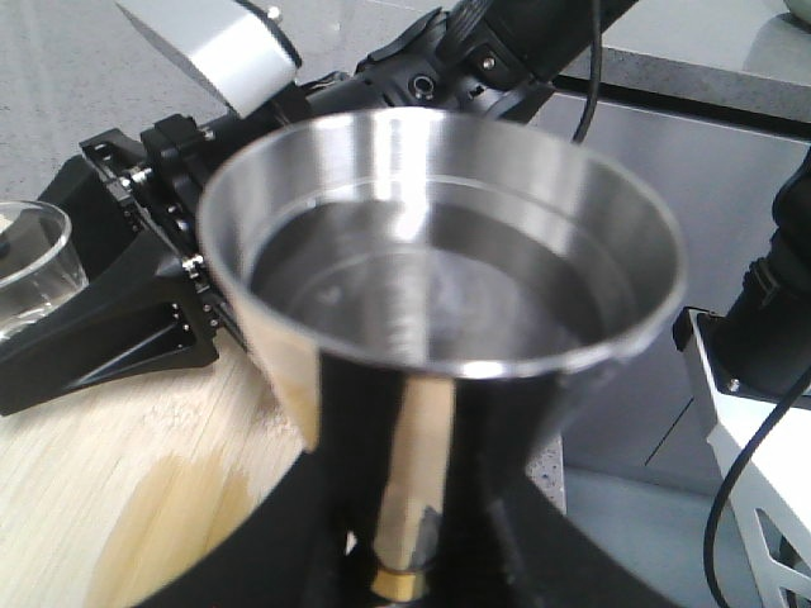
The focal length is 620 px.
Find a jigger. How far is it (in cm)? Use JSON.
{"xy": [435, 275], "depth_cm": 11.9}
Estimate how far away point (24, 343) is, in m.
0.202
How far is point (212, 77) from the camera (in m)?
0.188
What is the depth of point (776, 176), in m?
0.723
